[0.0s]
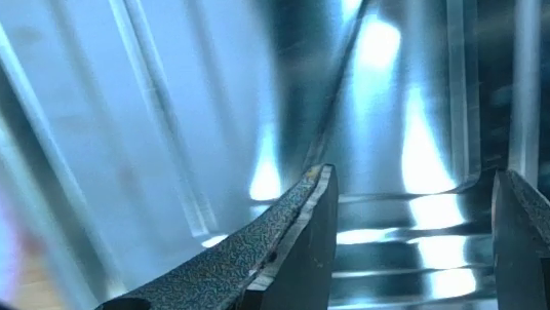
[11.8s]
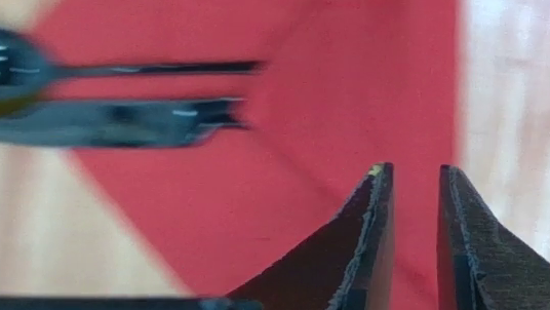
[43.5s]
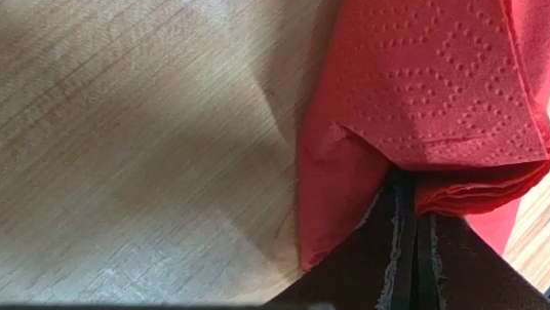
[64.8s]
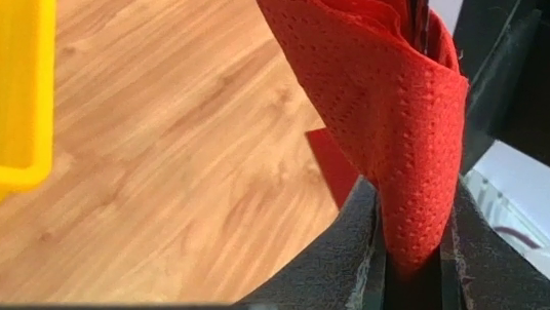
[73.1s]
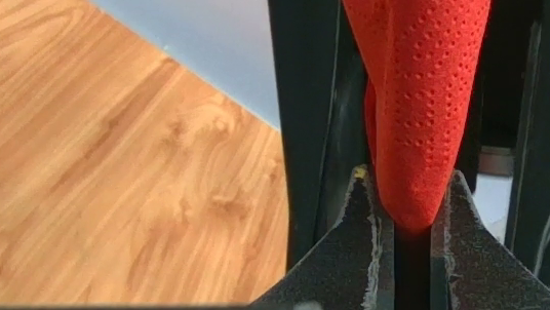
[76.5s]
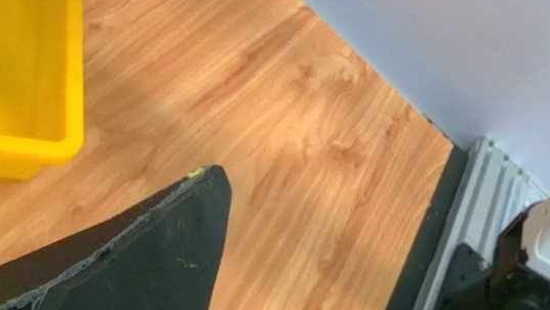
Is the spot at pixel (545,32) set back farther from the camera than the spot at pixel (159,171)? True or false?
true
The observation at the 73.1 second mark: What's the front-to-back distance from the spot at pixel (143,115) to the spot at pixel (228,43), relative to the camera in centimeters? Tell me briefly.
About 11.8 centimetres.
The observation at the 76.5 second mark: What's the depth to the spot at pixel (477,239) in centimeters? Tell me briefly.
Around 76.4 centimetres.
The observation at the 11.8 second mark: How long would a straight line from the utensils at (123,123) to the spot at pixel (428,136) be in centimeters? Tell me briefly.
11.9 centimetres or so.
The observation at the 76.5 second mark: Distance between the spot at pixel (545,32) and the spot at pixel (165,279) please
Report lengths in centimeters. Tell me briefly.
Around 74.7 centimetres, point to point.
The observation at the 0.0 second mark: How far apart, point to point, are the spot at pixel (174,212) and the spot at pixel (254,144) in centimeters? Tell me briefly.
Roughly 5.1 centimetres.
